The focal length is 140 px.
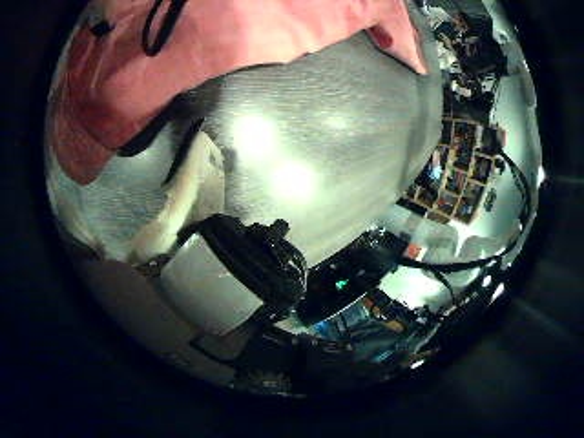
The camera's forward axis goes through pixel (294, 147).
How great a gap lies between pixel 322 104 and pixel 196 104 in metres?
0.110

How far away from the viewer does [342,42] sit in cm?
12.8

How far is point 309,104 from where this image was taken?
12.5cm

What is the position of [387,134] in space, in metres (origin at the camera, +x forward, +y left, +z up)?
(0.201, -0.155, 0.023)

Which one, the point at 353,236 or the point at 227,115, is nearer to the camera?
the point at 227,115

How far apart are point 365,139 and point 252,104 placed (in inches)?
5.90

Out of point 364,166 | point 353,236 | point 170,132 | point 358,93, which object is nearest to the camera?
point 170,132

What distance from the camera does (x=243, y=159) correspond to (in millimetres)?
108

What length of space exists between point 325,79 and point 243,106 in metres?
0.084

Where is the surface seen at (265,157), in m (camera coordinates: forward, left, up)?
(0.117, 0.025, -0.009)

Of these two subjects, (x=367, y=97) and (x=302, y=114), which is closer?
(x=302, y=114)

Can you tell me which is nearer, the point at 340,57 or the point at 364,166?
the point at 340,57

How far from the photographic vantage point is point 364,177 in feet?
0.627

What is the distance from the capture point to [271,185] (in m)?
0.124

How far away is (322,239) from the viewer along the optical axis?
18.1 centimetres

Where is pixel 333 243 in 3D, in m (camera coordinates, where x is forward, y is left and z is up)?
(0.199, -0.066, -0.162)

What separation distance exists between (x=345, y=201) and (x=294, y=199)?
8.8 cm

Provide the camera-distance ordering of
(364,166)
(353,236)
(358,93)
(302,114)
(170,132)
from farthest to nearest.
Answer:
(353,236)
(364,166)
(358,93)
(302,114)
(170,132)

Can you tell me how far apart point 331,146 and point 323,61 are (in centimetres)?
9.0

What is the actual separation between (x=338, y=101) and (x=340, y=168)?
0.259ft

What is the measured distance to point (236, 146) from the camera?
0.104 m

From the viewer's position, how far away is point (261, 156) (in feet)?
0.377

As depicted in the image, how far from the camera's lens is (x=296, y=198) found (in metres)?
0.141
